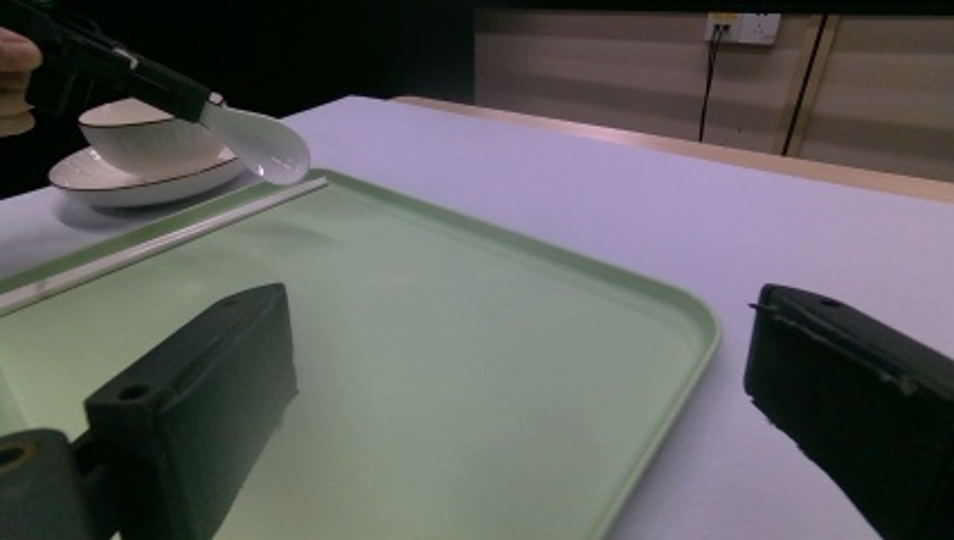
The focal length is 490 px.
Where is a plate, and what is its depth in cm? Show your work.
Location: (104, 176)
Edge pixels: (50, 175), (232, 178)
Apparent span = sqrt((232 - 50)^2 + (178 - 175)^2) = 182 px
True span: about 15.8 cm
Distance = focal length * true span / apparent span = 490 * 15.8 / 182 = 42.5 cm
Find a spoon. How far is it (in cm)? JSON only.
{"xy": [266, 145], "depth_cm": 34.4}
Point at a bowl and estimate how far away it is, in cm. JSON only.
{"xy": [147, 142], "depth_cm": 41.2}
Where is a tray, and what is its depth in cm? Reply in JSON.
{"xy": [502, 361], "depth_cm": 24.5}
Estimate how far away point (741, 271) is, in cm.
30.1
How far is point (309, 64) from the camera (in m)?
1.120
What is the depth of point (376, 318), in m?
0.278
